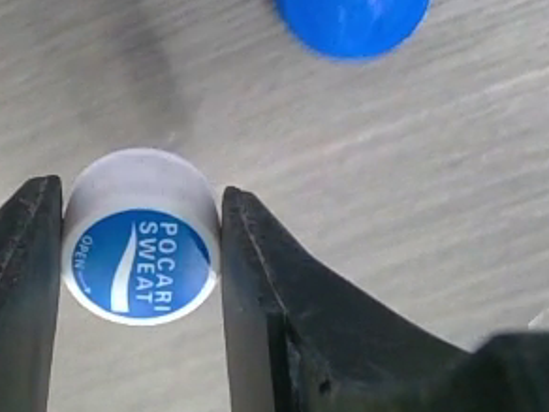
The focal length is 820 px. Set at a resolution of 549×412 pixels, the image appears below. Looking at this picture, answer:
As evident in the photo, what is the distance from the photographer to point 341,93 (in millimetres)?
180

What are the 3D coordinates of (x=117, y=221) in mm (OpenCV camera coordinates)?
(-27, 3, 140)

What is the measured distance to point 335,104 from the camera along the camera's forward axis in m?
0.181

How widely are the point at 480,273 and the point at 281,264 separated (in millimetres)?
113

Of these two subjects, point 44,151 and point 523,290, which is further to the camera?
point 523,290

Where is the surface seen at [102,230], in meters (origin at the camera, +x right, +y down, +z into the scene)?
(-0.030, 0.004, 0.140)

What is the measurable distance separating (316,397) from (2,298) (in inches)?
1.71

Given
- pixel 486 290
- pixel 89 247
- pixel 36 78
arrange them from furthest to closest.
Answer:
pixel 486 290
pixel 36 78
pixel 89 247

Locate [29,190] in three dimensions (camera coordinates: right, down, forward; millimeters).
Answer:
(-42, -2, 135)

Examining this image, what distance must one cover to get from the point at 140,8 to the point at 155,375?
0.100 m

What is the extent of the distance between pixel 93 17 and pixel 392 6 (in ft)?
0.200

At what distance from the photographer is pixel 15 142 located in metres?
0.179

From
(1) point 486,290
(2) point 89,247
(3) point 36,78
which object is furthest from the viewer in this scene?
(1) point 486,290

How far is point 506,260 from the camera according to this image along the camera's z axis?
20.7 centimetres

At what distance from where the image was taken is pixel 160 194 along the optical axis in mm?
143

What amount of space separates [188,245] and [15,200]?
0.103 ft

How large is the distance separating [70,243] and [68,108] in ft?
0.151

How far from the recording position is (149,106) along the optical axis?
0.581 feet

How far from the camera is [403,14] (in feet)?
0.519

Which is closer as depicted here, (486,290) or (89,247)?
(89,247)

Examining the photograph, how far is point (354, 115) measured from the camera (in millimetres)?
183

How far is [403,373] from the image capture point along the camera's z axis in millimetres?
74
